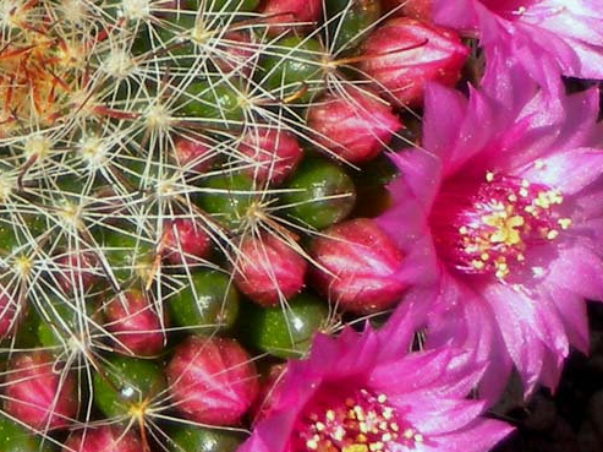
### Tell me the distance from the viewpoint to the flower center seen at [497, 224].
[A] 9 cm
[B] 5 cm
[A] 9 cm

